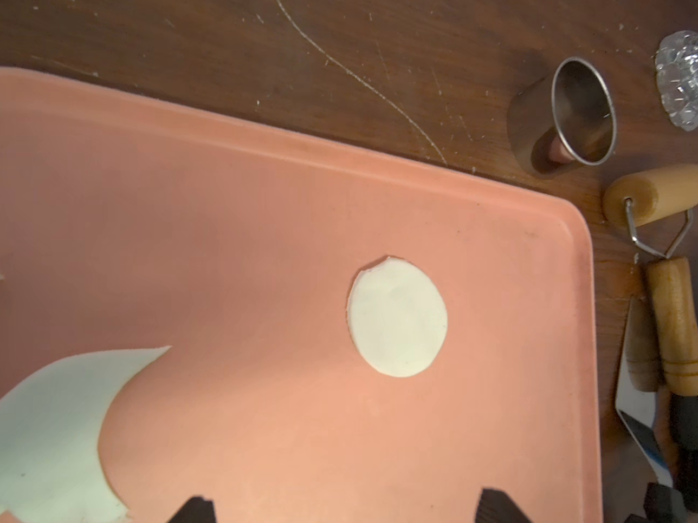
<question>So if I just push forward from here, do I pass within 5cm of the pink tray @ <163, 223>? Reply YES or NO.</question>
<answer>NO</answer>
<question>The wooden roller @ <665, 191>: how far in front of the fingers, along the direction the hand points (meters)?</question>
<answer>0.230m</answer>
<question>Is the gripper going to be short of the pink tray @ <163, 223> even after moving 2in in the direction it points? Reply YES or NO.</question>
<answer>YES</answer>
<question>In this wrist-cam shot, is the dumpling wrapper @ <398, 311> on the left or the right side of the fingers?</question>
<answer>Right</answer>
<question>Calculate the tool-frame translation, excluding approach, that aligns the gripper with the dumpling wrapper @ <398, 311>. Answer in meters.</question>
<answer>0.042m to the right and 0.020m down</answer>
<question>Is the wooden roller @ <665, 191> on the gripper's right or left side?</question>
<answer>Right</answer>
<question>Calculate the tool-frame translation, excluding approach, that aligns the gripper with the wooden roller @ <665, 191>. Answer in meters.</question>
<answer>0.270m to the right and 0.024m up</answer>
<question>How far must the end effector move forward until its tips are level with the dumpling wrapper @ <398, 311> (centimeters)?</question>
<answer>12.6cm</answer>
